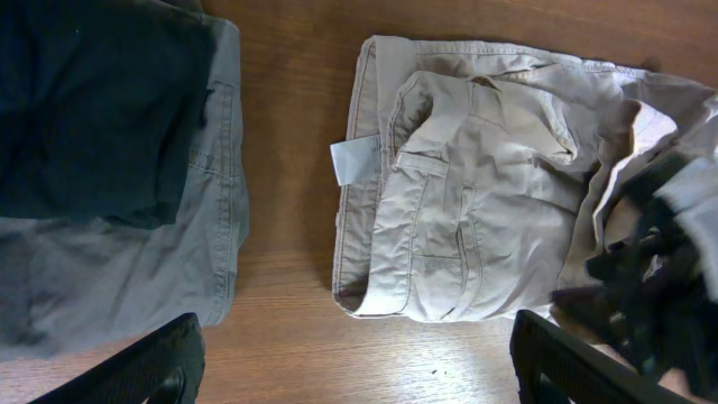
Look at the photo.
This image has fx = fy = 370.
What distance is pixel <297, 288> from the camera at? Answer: About 322 millimeters.
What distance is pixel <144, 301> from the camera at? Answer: About 233 millimeters.
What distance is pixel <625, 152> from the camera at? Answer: About 357 millimeters.
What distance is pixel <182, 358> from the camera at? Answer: About 84 millimeters.
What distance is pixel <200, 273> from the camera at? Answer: About 246 millimeters.
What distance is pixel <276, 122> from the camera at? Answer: About 301 millimeters.
